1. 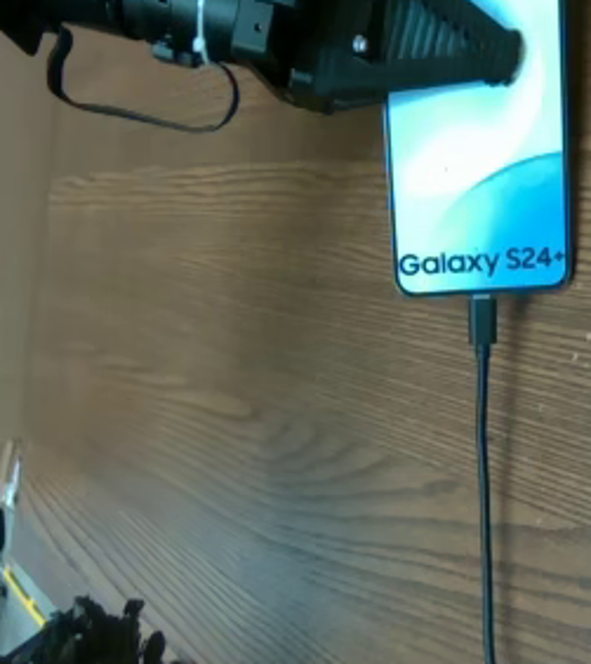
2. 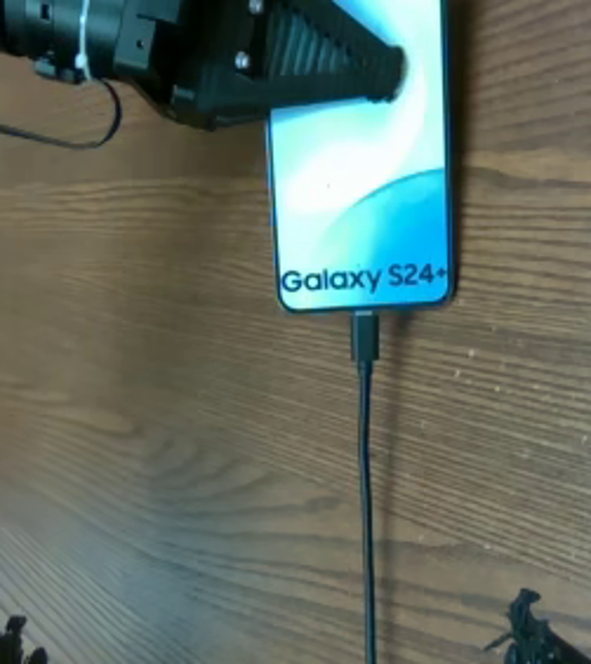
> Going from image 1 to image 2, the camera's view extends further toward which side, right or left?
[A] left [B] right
B
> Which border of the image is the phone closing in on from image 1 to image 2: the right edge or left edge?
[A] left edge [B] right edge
A
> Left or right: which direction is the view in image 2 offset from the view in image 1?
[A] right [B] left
A
